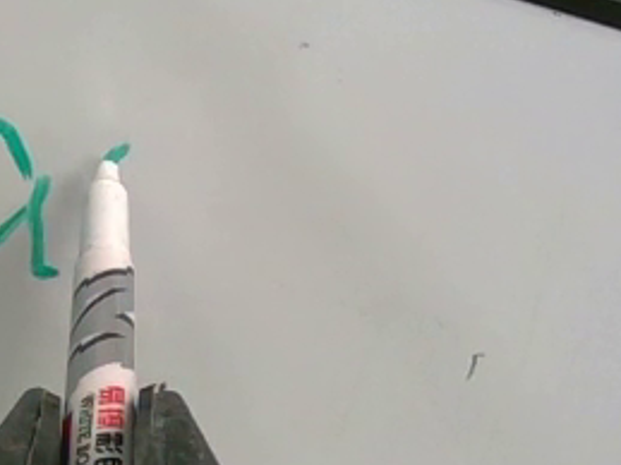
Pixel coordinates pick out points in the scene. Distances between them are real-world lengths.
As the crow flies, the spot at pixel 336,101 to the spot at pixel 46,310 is 7.4 centimeters.
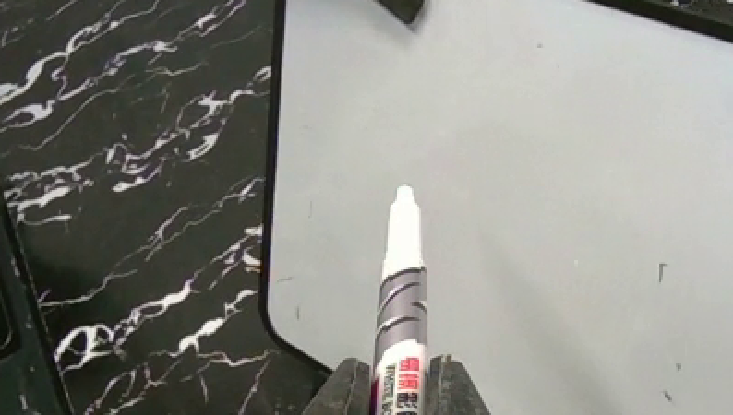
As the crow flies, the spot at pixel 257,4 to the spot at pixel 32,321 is 27.9 centimeters.
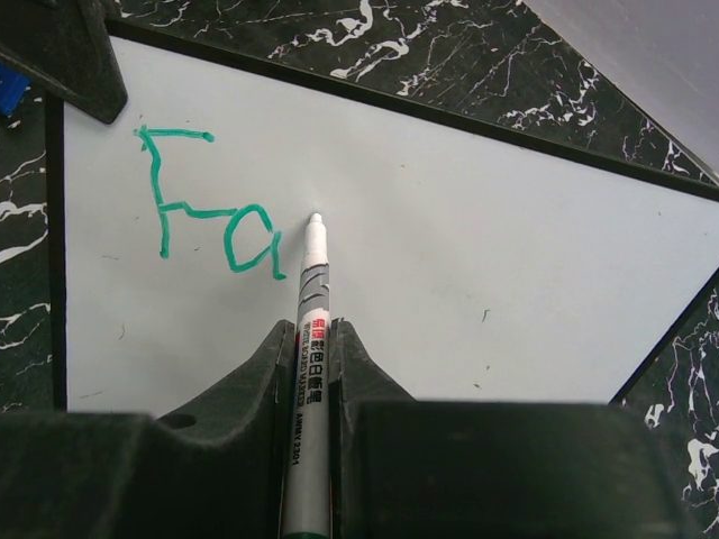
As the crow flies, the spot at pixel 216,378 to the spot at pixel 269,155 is 11.6 centimeters.
